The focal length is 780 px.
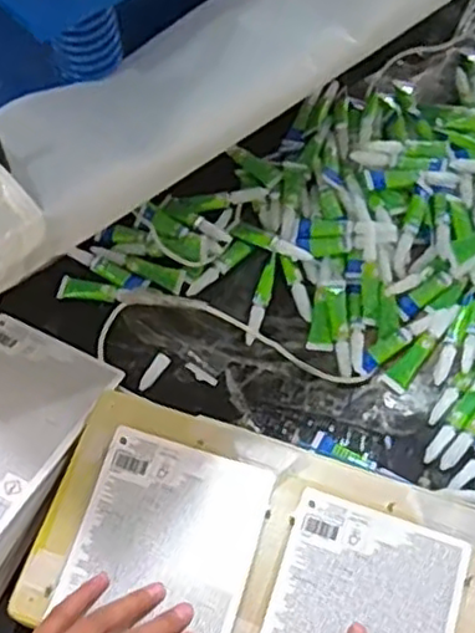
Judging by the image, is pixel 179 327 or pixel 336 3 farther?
pixel 179 327

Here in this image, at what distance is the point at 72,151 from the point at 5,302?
0.591 ft

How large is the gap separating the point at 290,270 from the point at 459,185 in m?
0.159

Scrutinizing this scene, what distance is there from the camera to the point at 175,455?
534mm

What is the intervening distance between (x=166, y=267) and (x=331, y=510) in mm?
240

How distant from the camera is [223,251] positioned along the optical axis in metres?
0.645

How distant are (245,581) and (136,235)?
11.77 inches

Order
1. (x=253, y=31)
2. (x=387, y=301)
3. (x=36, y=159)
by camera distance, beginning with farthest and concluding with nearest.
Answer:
1. (x=387, y=301)
2. (x=253, y=31)
3. (x=36, y=159)

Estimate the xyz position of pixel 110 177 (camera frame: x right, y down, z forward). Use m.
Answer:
(-0.082, -0.089, 0.502)

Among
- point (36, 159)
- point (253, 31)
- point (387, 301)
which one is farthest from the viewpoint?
point (387, 301)

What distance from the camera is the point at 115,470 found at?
52.5 centimetres

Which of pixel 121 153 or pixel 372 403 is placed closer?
pixel 121 153

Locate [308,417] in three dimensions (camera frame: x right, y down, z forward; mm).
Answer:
(55, 78, 598)

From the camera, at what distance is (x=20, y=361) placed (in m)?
0.586

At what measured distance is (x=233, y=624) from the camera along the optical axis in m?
0.476

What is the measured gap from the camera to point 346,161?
0.687 metres

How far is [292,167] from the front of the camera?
683mm

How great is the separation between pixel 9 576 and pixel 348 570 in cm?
23.0

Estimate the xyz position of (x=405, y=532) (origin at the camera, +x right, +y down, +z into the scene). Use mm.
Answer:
(112, 145, 520)

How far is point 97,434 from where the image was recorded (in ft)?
1.779

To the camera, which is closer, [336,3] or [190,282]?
[336,3]

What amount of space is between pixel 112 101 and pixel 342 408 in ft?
0.921

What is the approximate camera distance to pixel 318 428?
23.40 inches
